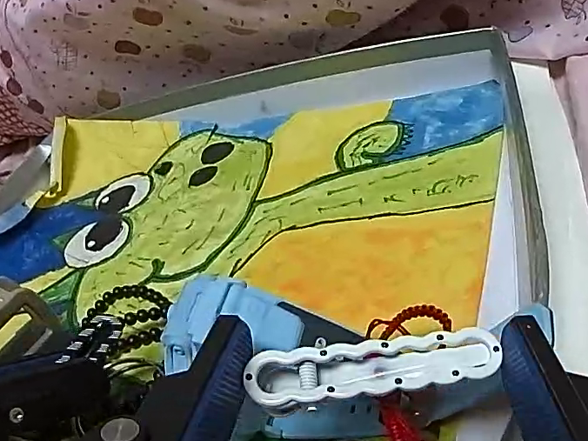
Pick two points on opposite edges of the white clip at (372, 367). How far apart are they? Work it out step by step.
Actual size ≈ 1.3 cm
Edges: (369, 339), (376, 396)
Apparent size = √((376 − 369)² + (396 − 339)²) = 57 px
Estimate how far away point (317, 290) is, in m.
0.210
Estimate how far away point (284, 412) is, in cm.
11.1
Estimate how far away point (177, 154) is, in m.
0.337
